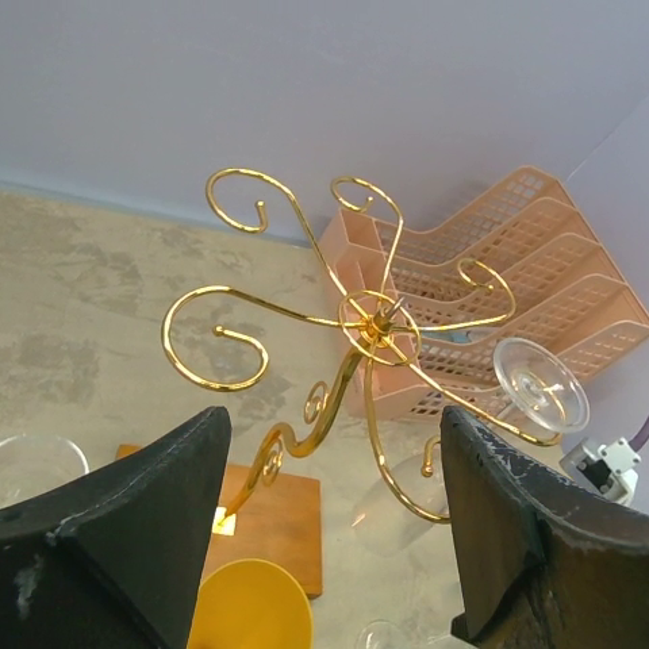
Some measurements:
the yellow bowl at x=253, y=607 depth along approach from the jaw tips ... 2 centimetres
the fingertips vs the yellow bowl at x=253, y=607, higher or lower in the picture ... higher
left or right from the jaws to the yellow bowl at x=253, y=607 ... left
